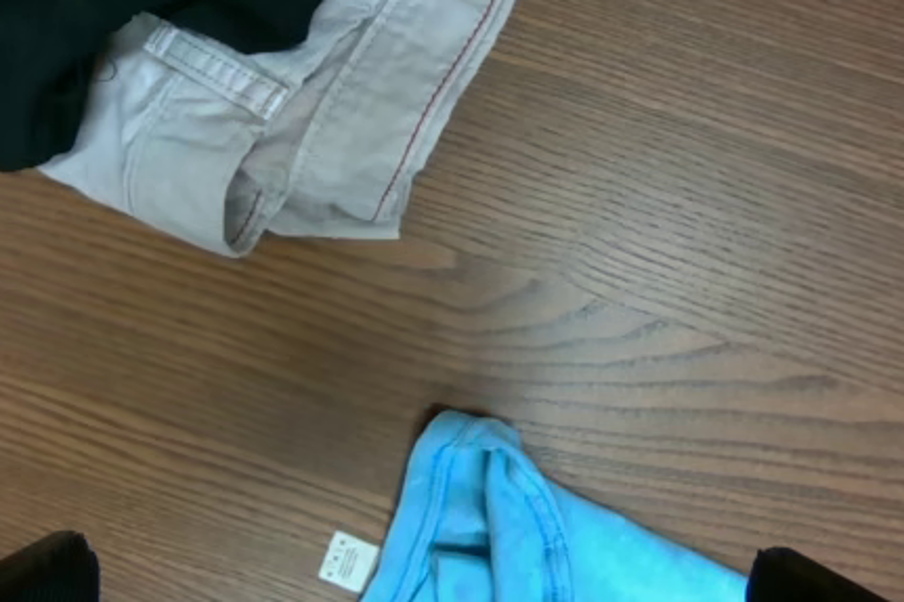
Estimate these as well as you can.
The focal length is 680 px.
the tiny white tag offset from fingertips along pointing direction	18.0 centimetres
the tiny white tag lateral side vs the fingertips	left
